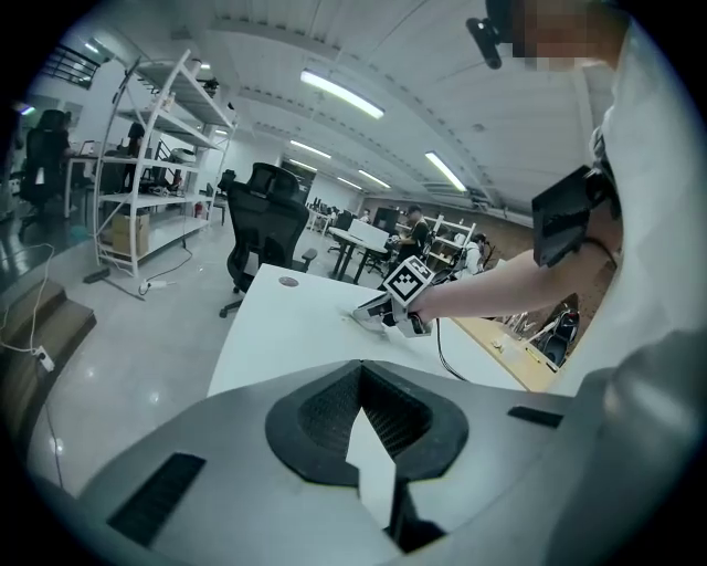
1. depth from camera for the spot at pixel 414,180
159.9 inches.
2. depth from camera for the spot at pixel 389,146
127.0 inches.
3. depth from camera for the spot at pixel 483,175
96.9 inches.
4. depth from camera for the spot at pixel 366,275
137.3 inches.
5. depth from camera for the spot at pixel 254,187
26.9 inches.
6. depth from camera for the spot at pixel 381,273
157.9 inches.
